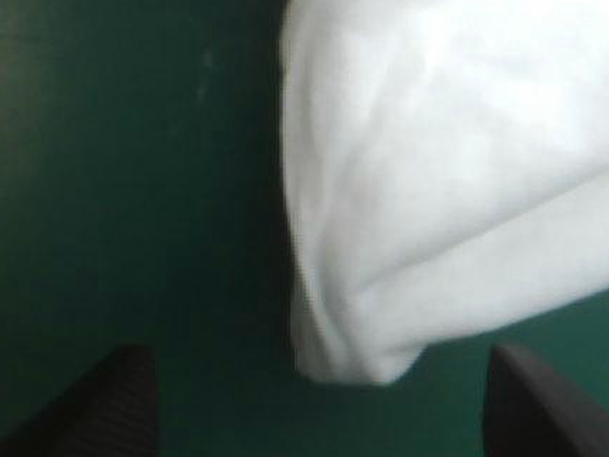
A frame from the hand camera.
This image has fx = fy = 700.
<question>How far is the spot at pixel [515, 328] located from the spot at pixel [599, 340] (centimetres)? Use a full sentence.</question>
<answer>The spot at pixel [515, 328] and the spot at pixel [599, 340] sit about 1.9 cm from each other.</answer>
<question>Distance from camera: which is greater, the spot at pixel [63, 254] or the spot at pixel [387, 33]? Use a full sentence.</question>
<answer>For the spot at pixel [63, 254] versus the spot at pixel [387, 33], the deeper object is the spot at pixel [63, 254].</answer>
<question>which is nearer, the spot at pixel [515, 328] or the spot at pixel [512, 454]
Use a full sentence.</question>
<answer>Checking the spot at pixel [515, 328] against the spot at pixel [512, 454], the one with less depth is the spot at pixel [512, 454].</answer>
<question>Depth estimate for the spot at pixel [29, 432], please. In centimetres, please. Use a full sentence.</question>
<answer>The image puts the spot at pixel [29, 432] at a depth of 8.9 cm.</answer>
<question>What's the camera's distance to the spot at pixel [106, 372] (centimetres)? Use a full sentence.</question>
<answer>In this image, the depth of the spot at pixel [106, 372] is roughly 10.5 cm.</answer>
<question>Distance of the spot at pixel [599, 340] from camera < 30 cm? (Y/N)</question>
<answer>Y</answer>
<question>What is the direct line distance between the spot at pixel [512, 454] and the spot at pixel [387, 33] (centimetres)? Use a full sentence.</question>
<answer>The direct distance between the spot at pixel [512, 454] and the spot at pixel [387, 33] works out to 6.5 cm.</answer>
